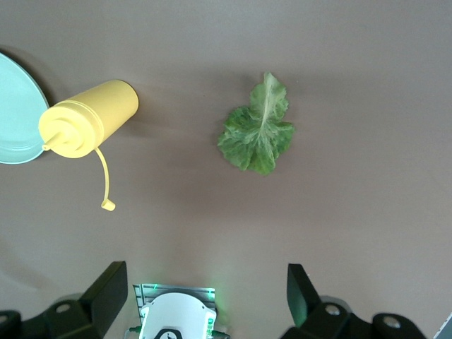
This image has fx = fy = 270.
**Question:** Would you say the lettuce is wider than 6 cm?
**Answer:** yep

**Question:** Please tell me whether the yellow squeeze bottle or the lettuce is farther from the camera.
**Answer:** That's the lettuce.

